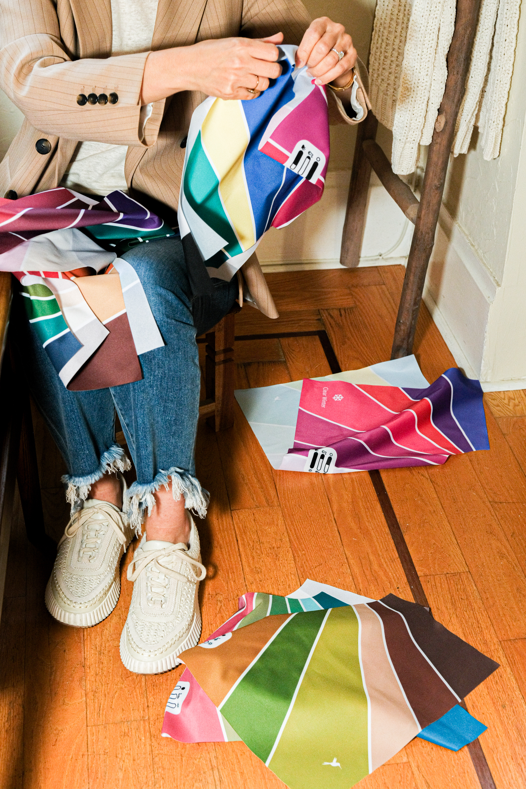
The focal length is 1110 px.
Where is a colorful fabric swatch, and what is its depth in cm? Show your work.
Position in the image: (367, 420)
Endpoints: (249, 422), (483, 415)
Span in pixels = sqrt((483 - 249)**2 + (422 - 415)**2) = 234 px
Actual span ~ 40.0 cm
Depth = focal length * actual span / span in pixels = 1110 * 40.0 / 234 = 189.7 cm
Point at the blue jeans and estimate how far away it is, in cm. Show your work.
Position in the image: (138, 400)
Endpoints: (76, 509), (178, 239)
Span in pixels = sqrt((178 - 76)**2 + (509 - 239)**2) = 289 px
Actual span ~ 39.2 cm
Depth = focal length * actual span / span in pixels = 1110 * 39.2 / 289 = 150.6 cm
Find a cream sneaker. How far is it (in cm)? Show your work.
Position in the image: (162, 603)
Endpoints: (147, 673), (188, 513)
Span in pixels = sqrt((188 - 147)**2 + (673 - 513)**2) = 165 px
Actual span ~ 22.8 cm
Depth = focal length * actual span / span in pixels = 1110 * 22.8 / 165 = 153.4 cm
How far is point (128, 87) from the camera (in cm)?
142.2
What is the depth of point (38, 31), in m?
1.455
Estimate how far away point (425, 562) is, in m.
1.665
